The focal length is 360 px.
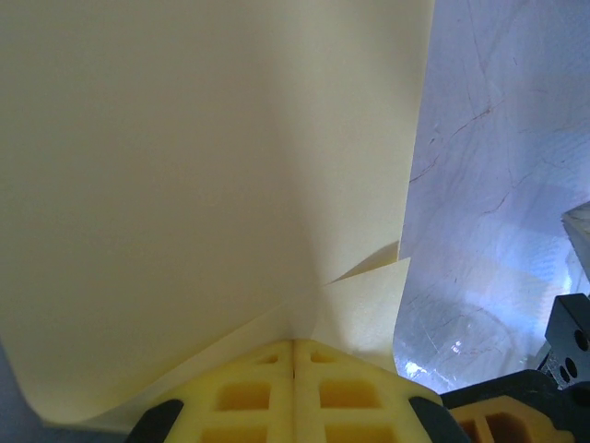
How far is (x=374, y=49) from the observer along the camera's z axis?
8.3 centimetres

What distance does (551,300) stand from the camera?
0.318 m

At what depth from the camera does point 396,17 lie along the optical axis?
3.33 inches

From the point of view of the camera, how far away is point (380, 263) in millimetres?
110

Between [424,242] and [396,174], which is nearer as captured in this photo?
[396,174]

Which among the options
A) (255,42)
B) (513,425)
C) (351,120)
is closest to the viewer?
(255,42)

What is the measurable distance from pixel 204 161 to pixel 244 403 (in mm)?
48

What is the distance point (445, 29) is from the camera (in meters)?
0.099

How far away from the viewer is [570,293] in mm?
370

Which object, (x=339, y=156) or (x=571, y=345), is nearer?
(x=339, y=156)

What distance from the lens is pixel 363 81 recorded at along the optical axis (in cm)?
8.3

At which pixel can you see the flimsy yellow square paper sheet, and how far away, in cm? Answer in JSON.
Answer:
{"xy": [184, 185], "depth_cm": 6.2}

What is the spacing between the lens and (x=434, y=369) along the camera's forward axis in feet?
0.559

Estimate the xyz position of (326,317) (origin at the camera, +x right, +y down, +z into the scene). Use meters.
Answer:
(0.010, 0.026, 0.099)

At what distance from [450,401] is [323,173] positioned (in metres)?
0.090

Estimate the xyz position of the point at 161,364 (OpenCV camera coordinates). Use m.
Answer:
(-0.024, 0.027, 0.069)

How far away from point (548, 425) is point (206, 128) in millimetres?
119
